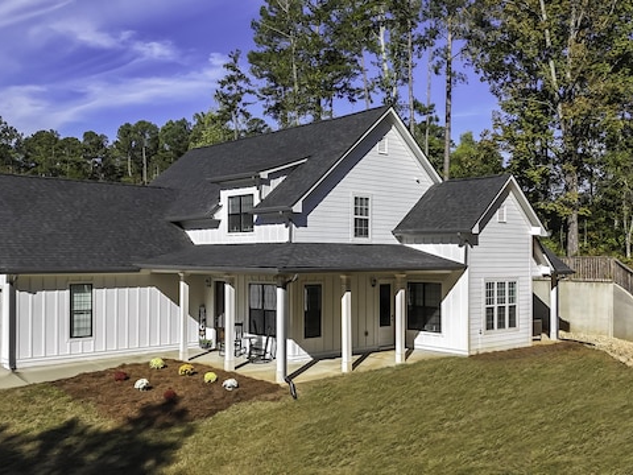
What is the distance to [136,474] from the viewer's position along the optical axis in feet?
32.7

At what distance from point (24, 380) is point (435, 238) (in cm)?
1249

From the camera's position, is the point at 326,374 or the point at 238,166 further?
the point at 238,166

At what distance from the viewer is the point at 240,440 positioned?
11.5 meters

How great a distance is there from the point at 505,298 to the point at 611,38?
20.7 meters

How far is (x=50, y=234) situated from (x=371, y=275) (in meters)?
9.93

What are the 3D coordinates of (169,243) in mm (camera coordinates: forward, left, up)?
(21346, 5104, -206)

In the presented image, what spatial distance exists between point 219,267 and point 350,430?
6.04m

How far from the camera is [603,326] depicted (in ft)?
82.8

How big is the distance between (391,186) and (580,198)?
71.3 ft

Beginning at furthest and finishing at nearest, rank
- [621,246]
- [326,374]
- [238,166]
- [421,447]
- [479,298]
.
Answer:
[621,246]
[238,166]
[479,298]
[326,374]
[421,447]

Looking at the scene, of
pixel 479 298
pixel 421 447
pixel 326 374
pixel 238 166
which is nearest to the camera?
pixel 421 447

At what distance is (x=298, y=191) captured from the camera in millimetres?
17714

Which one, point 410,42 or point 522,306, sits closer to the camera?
point 522,306

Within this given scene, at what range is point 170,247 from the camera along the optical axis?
21.1 m

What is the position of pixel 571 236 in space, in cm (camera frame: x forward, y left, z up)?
(3278, -1317, 3)

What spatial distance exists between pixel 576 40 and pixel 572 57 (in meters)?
2.19

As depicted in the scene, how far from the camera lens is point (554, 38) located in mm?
33598

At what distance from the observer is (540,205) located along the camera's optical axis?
3350 cm

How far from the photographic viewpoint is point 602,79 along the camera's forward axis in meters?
32.2

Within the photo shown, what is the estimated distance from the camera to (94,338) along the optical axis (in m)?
18.2

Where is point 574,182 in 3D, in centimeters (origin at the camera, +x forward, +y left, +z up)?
(3333, -1352, 288)

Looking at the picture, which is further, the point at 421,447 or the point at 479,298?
the point at 479,298
